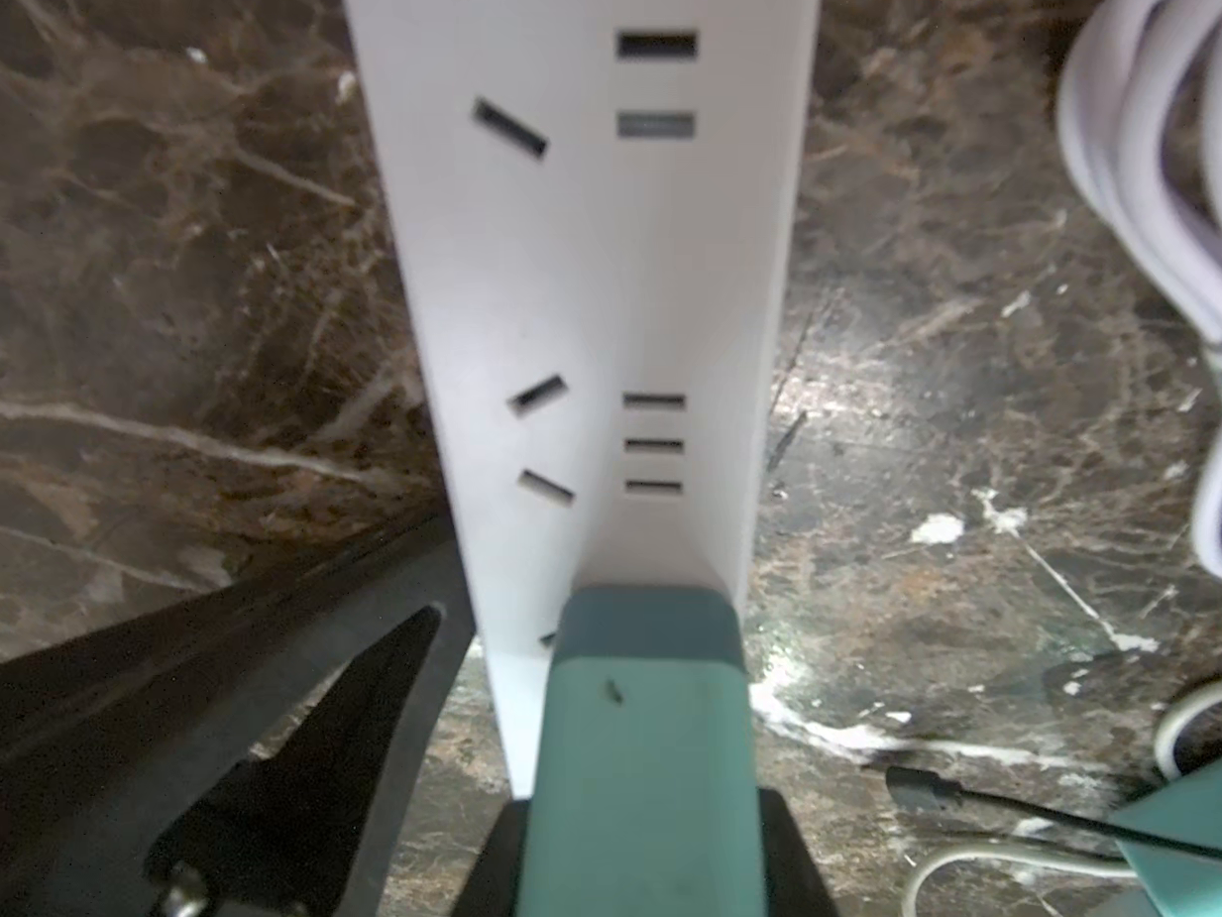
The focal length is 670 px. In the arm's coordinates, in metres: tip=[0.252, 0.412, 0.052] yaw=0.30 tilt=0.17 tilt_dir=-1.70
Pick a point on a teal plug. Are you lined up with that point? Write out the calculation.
Teal plug: at (638, 735)
Where the gripper would land: (664, 553)
Gap right in the image ≈ -0.001 m
Gap up in the image ≈ 0.025 m (as if seen from straight overhead; perspective puts the point's pixel below the landing spot)
Image right, in the arm's axes = (cos(yaw), sin(yaw)) = (cos(0.30), sin(0.30)) = (0.955, 0.296)
Image up, in the arm's axes = (-sin(yaw), cos(yaw)) = (-0.296, 0.955)
Move = gap right × image right + gap up × image up = -0.001 × (0.955, 0.296) + 0.025 × (-0.296, 0.955) = (-0.008, 0.024) m
New position = tip + move = (0.252, 0.412) + (-0.008, 0.024) = (0.244, 0.436) m
Length of the move = √((-0.008)² + 0.024²) = 0.025 m
Lined up (within 0.02 m)? 0.025 ≥ 0.02, so no
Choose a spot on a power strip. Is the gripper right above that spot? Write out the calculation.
Power strip: at (579, 220)
Where the gripper would land: (664, 553)
Gap right in the image ≈ -0.008 m
Gap up in the image ≈ 0.075 m
Image right, in the arm's axes = (cos(yaw), sin(yaw)) = (cos(0.30), sin(0.30)) = (0.955, 0.296)
Image up, in the arm's axes = (-sin(yaw), cos(yaw)) = (-0.296, 0.955)
Move = gap right × image right + gap up × image up = -0.008 × (0.955, 0.296) + 0.075 × (-0.296, 0.955) = (-0.030, 0.069) m
New position = tip + move = (0.252, 0.412) + (-0.030, 0.069) = (0.222, 0.481) m
Length of the move = √((-0.030)² + 0.069²) = 0.075 m
Lined up (within 0.02 m)? 0.075 ≥ 0.02, so no
